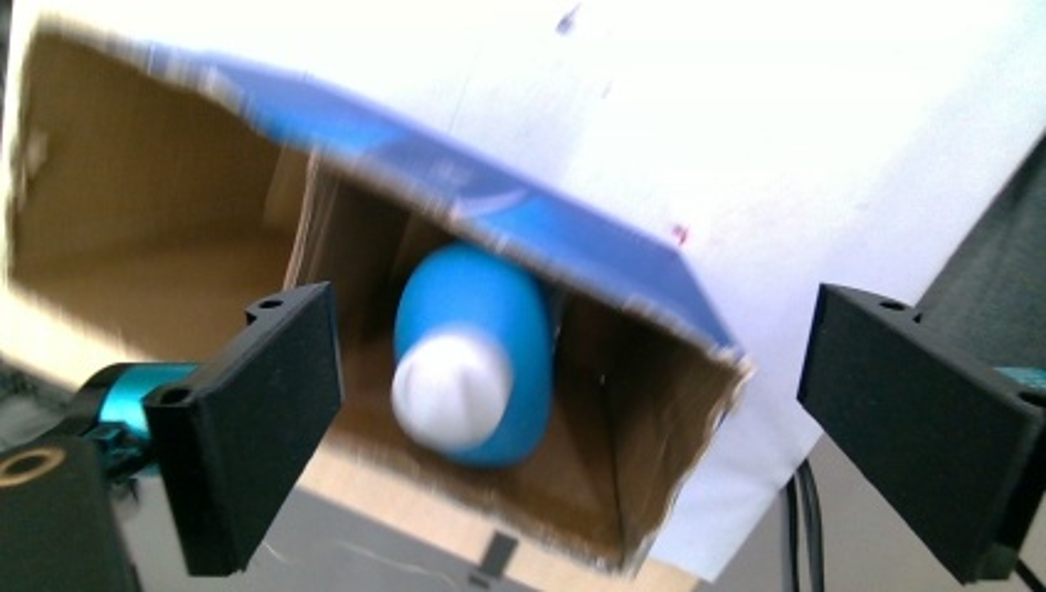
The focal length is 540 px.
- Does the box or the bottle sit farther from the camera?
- Probably the box.
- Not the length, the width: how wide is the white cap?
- Somewhere near 3.1 cm.
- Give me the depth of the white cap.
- 14.0 cm from the camera.
